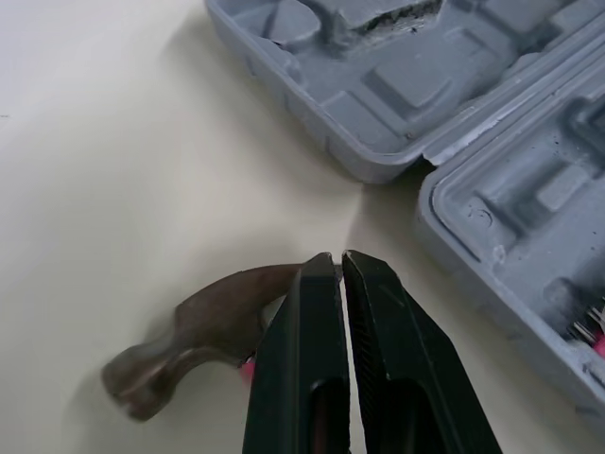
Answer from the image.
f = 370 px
Q1. How much distance separates the camera from point <230, 137> in centimetres? Round it.
A1. I'd say 17 centimetres.

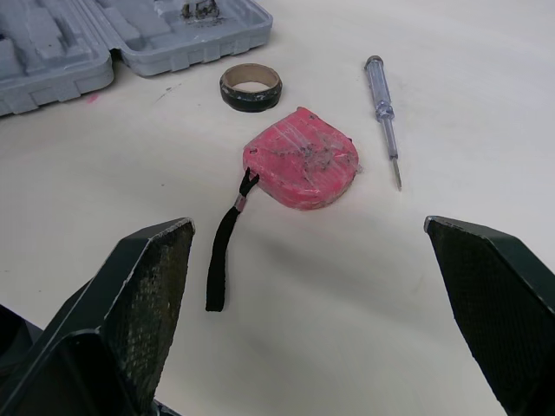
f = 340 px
Q2. How much distance separates the camera from point <238, 302> in centimetres? Round it.
A2. I'd say 16 centimetres.

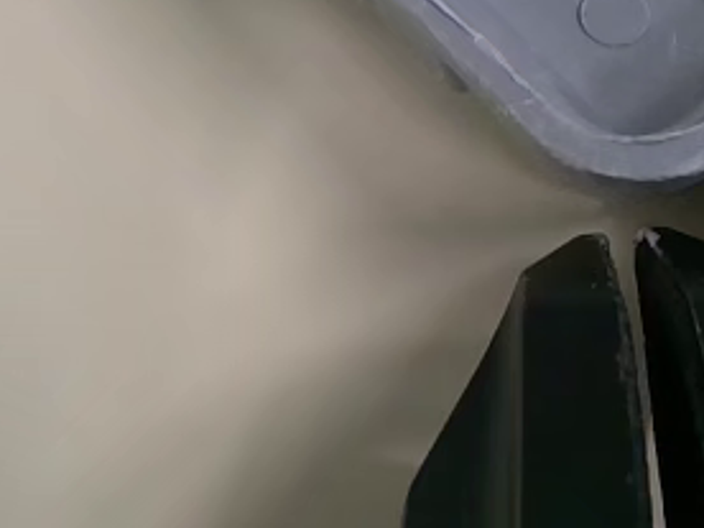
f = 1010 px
Q3. How much distance separates the camera from point <302, 366> in centimetres? Round it.
A3. I'd say 11 centimetres.

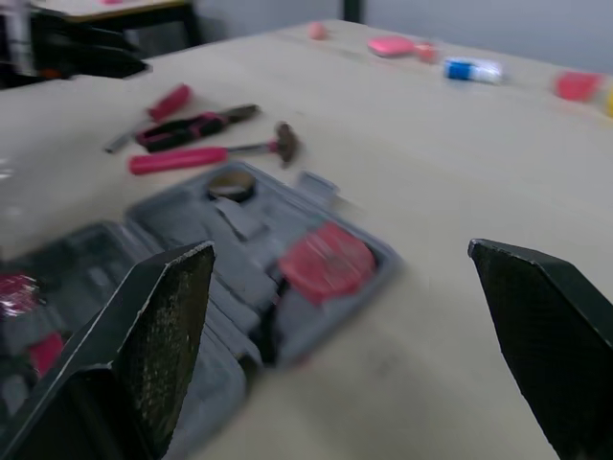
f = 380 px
Q4. How much distance separates the camera from point <595, 318> in centimetres? Round it.
A4. I'd say 6 centimetres.

